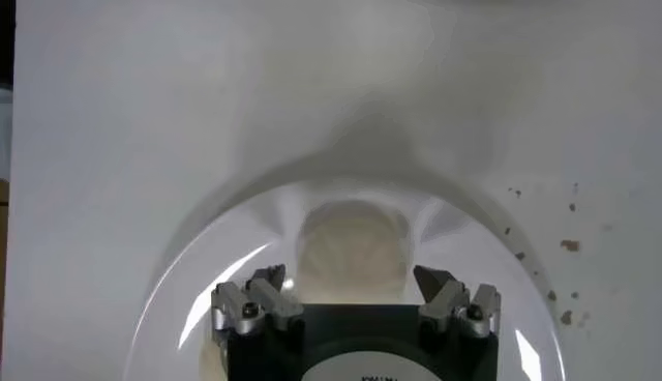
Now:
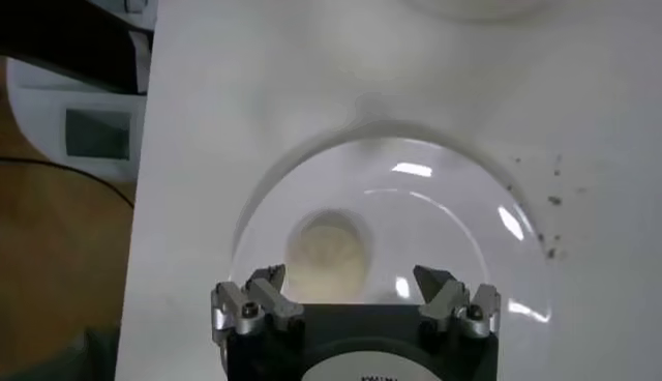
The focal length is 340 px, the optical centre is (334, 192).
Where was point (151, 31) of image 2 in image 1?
hidden
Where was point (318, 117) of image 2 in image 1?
[243, 150]
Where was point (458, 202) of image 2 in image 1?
[437, 258]
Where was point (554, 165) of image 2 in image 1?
[568, 196]
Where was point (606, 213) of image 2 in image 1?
[641, 259]
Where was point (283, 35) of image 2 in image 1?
[192, 40]
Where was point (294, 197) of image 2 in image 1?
[211, 265]
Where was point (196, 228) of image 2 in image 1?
[91, 307]
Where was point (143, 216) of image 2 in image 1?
[19, 296]
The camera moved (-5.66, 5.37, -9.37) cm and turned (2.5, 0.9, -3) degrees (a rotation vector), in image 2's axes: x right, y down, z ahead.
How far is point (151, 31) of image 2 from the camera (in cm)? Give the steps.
Same point in image 1: hidden, so can't triangulate
Estimated depth ≈ 86.9 cm
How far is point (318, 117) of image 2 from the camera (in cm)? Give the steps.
Same point in image 1: (243, 150)
Lens distortion: small
Without the rotation = (243, 150) rotated by (-2.5, -0.9, 3) degrees = (240, 160)
Parallax in x = 240 − 318 = -78 px
Pixels from centre = 240 − 334 = -94 px
Depth = (focal length × move right − pixels from centre × move ahead) / parallax = (340 × (-5.66) − (-94) × (-9.37)) / (-78) = (-1924.4 − 880.78) / (-78) = -2805.18 / (-78) = 36.0 cm
